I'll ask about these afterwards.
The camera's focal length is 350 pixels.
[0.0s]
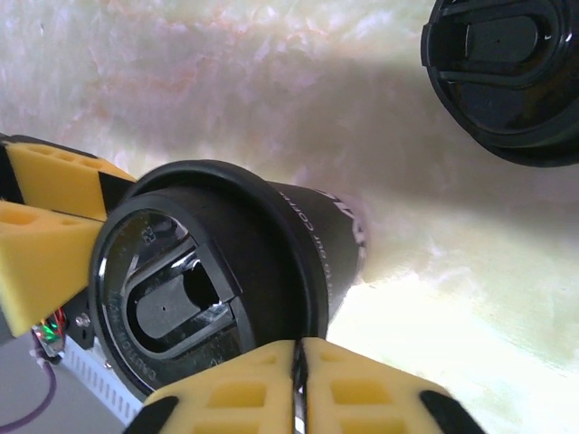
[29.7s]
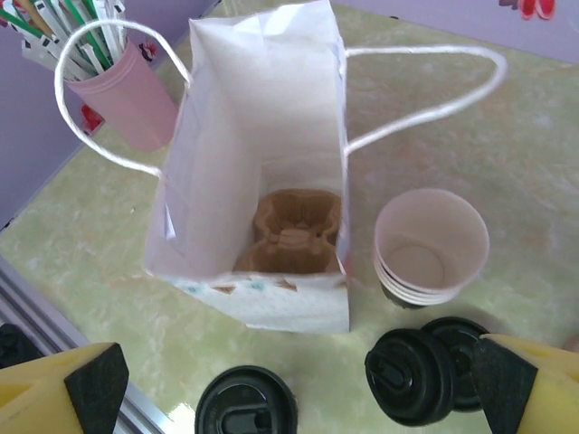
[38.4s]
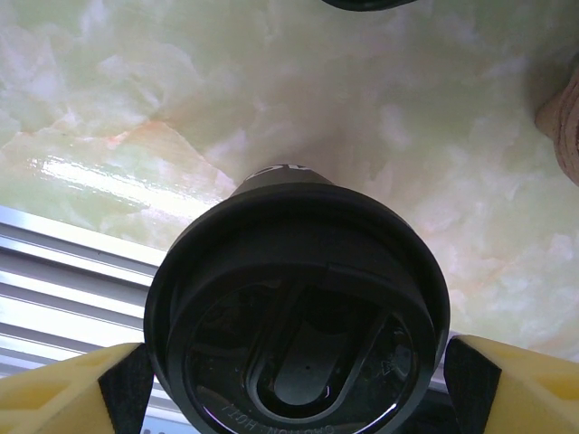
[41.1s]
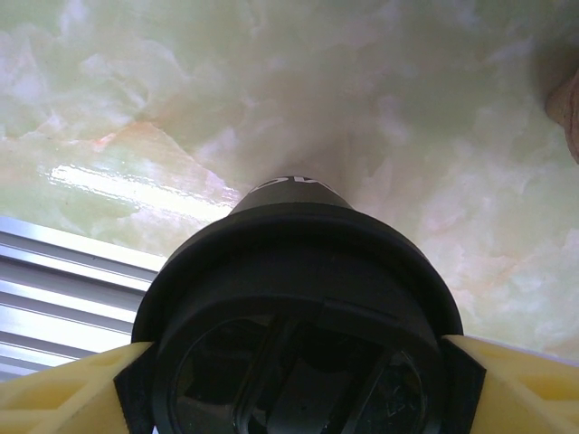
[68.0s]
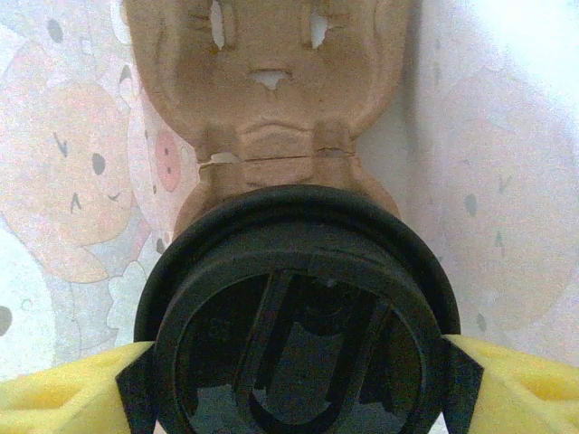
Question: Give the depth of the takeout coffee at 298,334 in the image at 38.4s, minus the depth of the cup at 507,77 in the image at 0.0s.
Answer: -3.1 centimeters.

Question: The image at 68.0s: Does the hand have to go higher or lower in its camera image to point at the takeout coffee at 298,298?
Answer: Up.

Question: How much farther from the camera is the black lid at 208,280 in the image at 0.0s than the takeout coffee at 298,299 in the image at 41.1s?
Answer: 2.9 centimeters.

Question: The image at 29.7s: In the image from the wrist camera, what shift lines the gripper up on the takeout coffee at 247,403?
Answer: Left: 3.9 centimeters and down: 18.9 centimeters.

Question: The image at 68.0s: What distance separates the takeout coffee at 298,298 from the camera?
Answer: 8.3 centimeters.

